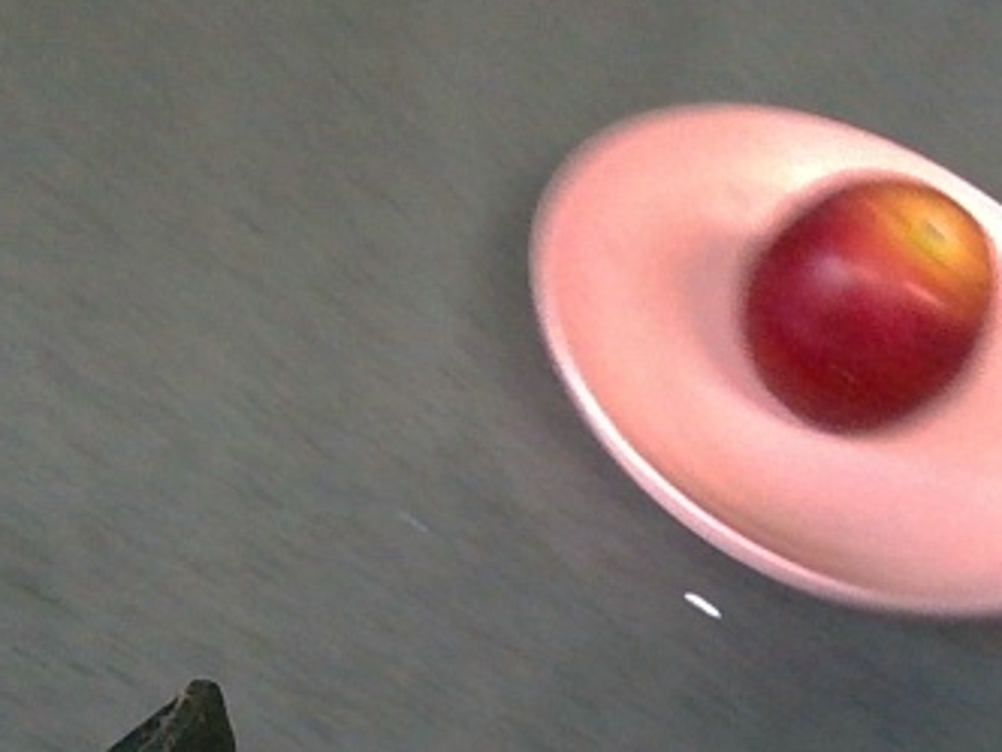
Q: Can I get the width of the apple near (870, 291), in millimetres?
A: About 82 millimetres
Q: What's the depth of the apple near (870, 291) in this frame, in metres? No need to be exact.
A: About 0.36 metres
